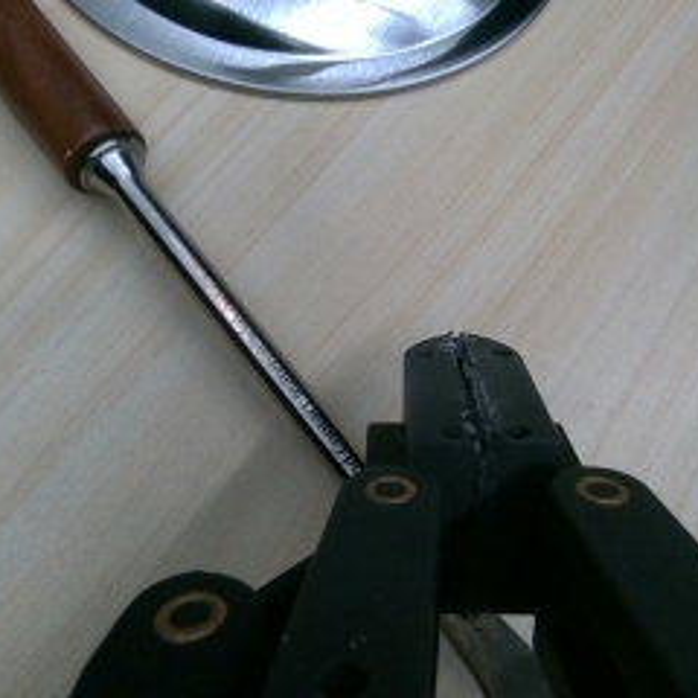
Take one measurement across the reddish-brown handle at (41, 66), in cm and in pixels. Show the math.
Physical span ≈ 1.6 cm
Opposite edges: (5, 96), (66, 47)
Span in the image = √((66 - 5)² + (96 - 47)²) = 78 px
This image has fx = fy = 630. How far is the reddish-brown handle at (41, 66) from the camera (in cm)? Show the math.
Distance = focal length · physical span / span in the image = 630 · 1.6 / 78 = 12.9 cm
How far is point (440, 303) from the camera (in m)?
0.14
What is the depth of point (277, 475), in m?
0.12
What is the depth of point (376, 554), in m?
0.06
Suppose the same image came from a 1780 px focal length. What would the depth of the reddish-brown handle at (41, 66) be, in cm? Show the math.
Distance = focal length · physical span / span in the image = 1780 · 1.6 / 78 = 36.5 cm
